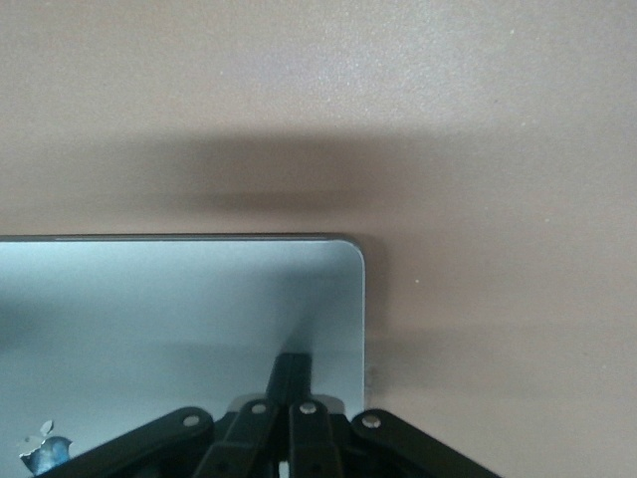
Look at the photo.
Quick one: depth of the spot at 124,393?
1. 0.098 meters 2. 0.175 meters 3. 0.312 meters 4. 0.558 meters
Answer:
2
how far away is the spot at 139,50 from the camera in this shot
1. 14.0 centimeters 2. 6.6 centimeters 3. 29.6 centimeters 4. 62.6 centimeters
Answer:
1
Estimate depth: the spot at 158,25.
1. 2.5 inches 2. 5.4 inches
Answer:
2
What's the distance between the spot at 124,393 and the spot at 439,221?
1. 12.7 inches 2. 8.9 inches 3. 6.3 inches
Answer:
3
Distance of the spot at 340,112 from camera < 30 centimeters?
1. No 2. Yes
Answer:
2
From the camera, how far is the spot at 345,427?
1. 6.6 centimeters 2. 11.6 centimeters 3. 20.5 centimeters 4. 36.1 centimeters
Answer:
2
